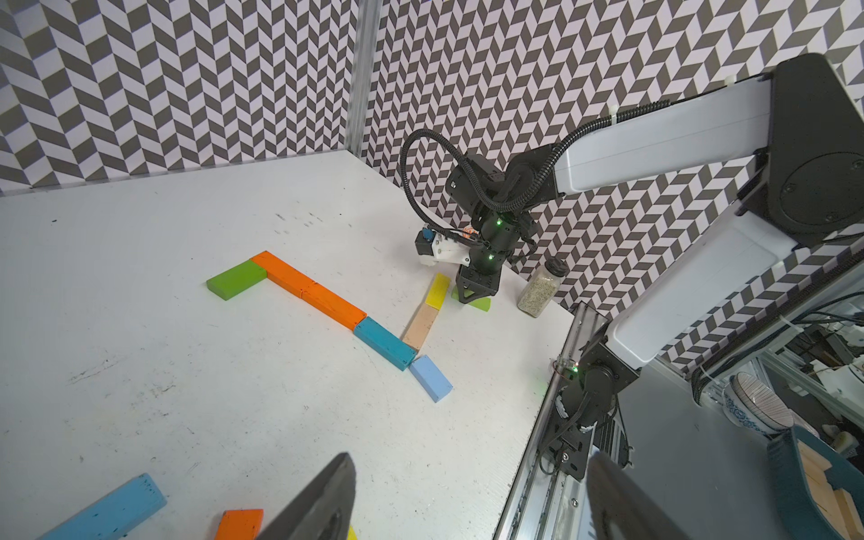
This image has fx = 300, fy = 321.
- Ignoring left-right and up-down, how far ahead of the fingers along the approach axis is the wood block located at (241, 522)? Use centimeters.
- 8.0 centimeters.
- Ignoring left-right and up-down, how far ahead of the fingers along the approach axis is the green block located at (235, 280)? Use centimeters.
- 30.2 centimeters.
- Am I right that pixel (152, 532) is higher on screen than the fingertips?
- No.
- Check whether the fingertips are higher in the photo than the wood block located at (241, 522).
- Yes.
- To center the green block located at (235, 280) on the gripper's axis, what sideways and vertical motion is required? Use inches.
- Left: 11.7 inches; down: 3.3 inches.
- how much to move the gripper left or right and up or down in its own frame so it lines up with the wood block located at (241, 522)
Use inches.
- Left: 7.2 inches; down: 7.4 inches.
